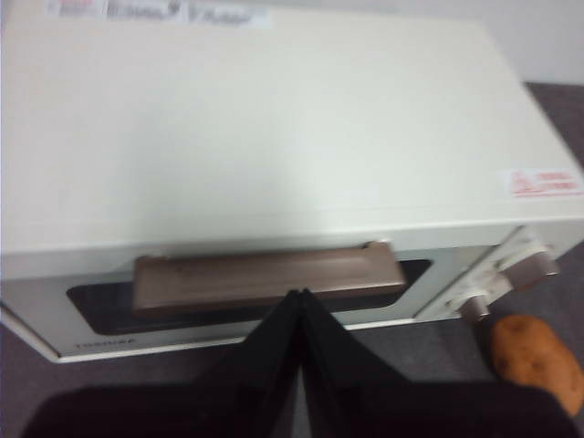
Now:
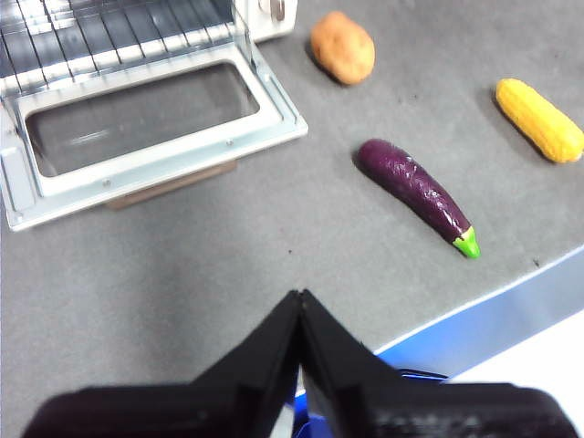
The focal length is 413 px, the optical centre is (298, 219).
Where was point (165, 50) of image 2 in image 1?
hidden
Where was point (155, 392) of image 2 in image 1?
on the gripper
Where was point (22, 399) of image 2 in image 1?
out of view
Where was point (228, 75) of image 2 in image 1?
hidden
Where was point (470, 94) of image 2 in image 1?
out of view
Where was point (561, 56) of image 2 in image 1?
out of view
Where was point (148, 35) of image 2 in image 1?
hidden
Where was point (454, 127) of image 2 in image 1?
out of view
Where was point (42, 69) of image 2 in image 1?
[151, 337]
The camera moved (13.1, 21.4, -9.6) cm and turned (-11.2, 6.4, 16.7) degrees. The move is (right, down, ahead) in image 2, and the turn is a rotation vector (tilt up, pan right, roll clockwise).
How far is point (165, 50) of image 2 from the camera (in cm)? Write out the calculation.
Same point in image 1: hidden, so can't triangulate
Depth ≈ 46.3 cm
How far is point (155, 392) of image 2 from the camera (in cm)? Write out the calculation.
Same point in image 1: it moves with the camera, so can't triangulate
Depth ≈ 5.7 cm
